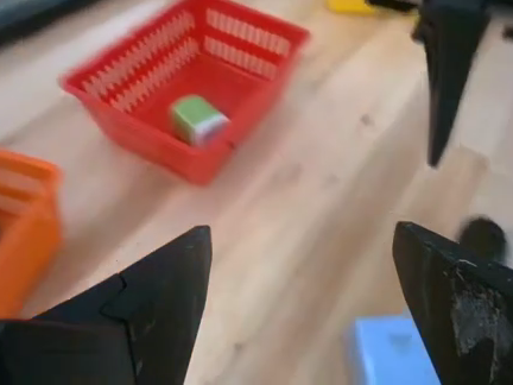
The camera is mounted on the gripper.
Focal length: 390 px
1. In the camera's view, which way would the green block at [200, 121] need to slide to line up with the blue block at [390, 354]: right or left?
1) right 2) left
1
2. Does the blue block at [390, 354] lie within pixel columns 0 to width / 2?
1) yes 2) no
2
